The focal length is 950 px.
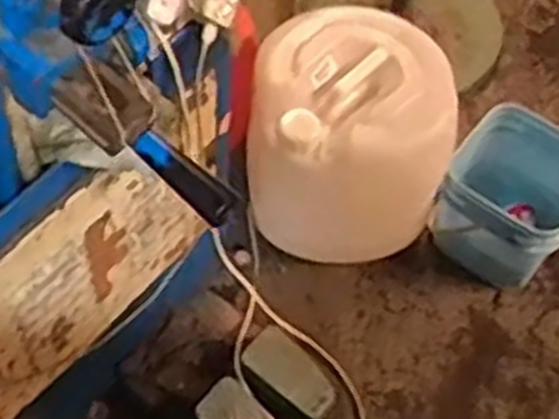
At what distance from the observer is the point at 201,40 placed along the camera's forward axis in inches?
39.89

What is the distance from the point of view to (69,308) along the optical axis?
3.682 ft

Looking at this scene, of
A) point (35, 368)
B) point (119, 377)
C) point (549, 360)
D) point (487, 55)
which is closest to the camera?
point (35, 368)

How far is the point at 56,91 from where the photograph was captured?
25.35 inches

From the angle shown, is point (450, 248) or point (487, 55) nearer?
point (450, 248)

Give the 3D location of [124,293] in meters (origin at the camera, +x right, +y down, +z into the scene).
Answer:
(-0.198, 0.106, 1.210)

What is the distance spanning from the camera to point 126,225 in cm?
110.0

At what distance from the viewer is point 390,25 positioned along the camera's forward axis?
148.7 centimetres

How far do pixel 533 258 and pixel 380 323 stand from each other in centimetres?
26.1

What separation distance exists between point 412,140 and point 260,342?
371mm

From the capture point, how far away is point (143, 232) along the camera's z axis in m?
1.149

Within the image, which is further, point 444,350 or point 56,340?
point 444,350

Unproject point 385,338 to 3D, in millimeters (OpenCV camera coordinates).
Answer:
(168, 203, 1519)

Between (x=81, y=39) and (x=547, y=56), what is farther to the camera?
(x=547, y=56)

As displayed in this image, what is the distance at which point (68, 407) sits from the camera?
1.466 m

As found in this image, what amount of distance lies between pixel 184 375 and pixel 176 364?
0.020m

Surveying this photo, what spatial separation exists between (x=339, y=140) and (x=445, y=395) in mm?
446

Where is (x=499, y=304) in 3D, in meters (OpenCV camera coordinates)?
(0.366, 0.157, 1.599)

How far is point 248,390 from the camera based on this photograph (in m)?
1.359

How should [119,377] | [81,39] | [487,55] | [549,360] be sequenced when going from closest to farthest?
[81,39]
[119,377]
[549,360]
[487,55]

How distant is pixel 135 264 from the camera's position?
3.904ft

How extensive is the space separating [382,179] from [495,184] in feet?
0.856

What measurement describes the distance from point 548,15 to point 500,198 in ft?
1.810
